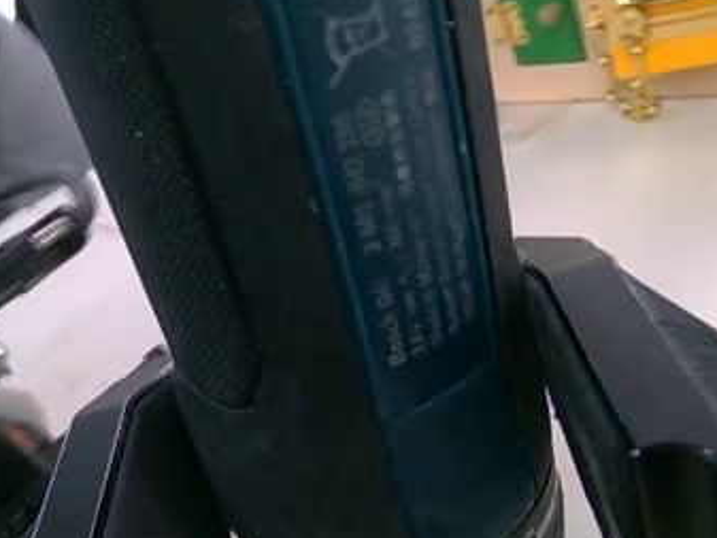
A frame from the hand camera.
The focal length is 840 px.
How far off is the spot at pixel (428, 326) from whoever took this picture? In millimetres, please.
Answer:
68
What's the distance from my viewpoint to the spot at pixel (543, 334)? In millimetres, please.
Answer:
76
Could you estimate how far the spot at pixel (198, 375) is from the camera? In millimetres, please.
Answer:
70
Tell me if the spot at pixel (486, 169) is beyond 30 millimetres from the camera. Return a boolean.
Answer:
True
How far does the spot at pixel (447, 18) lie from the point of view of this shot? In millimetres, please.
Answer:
63
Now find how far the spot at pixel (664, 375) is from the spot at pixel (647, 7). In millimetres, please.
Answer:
369
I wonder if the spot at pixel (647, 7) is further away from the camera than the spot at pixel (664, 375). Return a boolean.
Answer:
True
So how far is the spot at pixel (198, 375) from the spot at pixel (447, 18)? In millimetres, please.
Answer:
35
